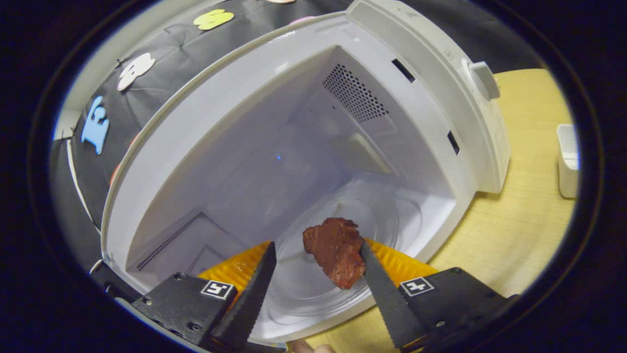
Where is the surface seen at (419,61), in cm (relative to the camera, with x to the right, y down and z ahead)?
(14.6, -17.7, 15.9)

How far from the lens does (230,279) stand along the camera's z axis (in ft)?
0.266

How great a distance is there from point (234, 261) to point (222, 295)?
1.90 inches

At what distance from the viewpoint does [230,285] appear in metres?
0.067

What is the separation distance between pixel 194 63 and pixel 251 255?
68.0 cm

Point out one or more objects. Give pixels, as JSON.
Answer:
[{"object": "clear round glass turntable", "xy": [379, 225]}, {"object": "small white container", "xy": [567, 161]}]

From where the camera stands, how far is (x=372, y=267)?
109mm

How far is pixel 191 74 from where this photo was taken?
0.388m

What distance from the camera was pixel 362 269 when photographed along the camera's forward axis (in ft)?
0.389

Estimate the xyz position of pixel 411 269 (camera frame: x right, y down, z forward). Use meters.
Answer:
(0.064, 0.068, 0.087)

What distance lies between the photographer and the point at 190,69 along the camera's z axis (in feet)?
1.256

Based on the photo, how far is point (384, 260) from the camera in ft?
0.343

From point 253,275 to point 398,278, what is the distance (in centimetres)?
8.9

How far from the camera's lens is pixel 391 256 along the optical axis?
0.108 meters

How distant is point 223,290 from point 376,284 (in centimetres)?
9.6
